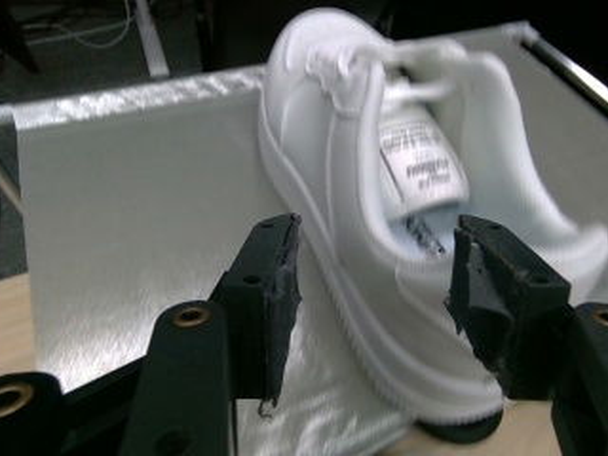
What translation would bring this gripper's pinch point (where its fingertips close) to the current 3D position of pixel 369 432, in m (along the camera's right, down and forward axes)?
(0.007, 0.079, 0.059)

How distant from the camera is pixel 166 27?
1.819 meters

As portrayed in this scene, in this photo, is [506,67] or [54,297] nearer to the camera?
[54,297]

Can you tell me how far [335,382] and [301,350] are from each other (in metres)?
0.021

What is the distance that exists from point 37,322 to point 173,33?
1873mm

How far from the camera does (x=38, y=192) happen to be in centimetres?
23.9

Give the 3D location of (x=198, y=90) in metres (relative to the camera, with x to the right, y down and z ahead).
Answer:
(-0.073, -0.096, 0.294)

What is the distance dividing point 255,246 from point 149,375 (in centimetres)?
3.6

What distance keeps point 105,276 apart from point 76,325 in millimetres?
26

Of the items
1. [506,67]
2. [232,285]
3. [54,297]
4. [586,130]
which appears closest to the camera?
[232,285]

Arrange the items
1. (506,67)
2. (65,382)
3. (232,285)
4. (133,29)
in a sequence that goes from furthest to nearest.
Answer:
(133,29), (506,67), (65,382), (232,285)

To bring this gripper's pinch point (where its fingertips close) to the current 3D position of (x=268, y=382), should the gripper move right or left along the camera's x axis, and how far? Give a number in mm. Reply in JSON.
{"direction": "left", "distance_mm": 27}

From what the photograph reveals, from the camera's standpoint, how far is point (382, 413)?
0.175 meters

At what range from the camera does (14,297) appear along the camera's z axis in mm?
401

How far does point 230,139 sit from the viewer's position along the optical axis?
27.0 centimetres

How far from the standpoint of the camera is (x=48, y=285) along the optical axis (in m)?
0.206

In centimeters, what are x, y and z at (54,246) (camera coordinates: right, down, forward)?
(-12.6, 0.9, 21.9)

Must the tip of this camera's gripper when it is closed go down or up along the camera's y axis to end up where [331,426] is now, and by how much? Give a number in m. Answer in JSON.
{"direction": "down", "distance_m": 0.076}

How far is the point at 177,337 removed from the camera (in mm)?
65

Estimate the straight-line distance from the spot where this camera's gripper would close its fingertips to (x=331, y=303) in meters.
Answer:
0.099

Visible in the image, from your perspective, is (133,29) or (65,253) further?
(133,29)

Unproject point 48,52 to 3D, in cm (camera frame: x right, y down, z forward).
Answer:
(-98.5, -68.2, 167.4)

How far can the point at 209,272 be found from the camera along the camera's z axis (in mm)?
214

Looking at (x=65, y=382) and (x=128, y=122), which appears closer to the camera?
(x=65, y=382)

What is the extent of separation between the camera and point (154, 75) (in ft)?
5.244

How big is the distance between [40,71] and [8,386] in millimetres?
1899

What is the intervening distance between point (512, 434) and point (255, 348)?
37.1 cm
